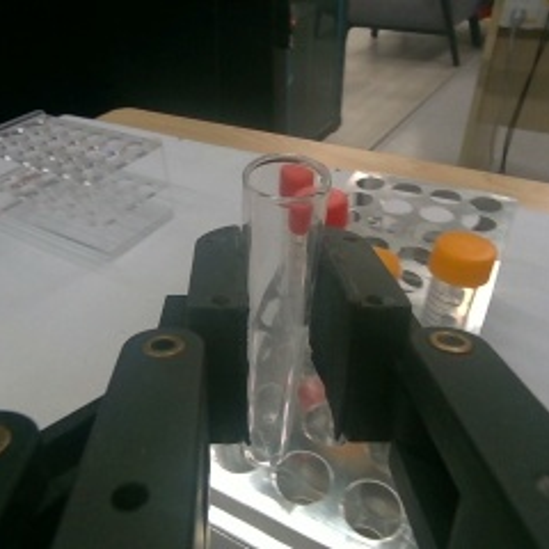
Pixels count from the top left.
Input: Quick check: width of the orange cap at x=463, y=255? Answer in millimeters.
Output: The orange cap at x=463, y=255 has a width of 19 millimetres.
Input: What's the camera's distance to the orange cap at x=463, y=255? Answer in millimeters.
Output: Seen from the camera, the orange cap at x=463, y=255 lies at a depth of 166 millimetres.
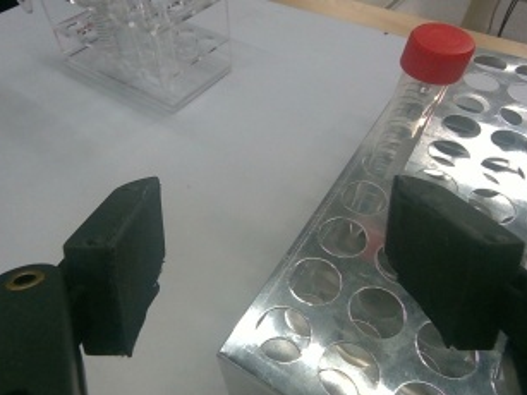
Input: Quick check: width of the red cap at x=440, y=47? Answer in millimeters.
Output: The red cap at x=440, y=47 has a width of 20 millimetres.
Input: What's the camera's distance to the red cap at x=440, y=47? Answer in millimeters.
Output: Seen from the camera, the red cap at x=440, y=47 lies at a depth of 118 millimetres.
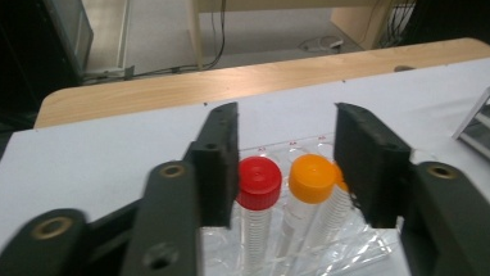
Input: What's the camera's distance to the orange cap at x=312, y=173? Answer in millimeters.
Output: Seen from the camera, the orange cap at x=312, y=173 lies at a depth of 125 millimetres.
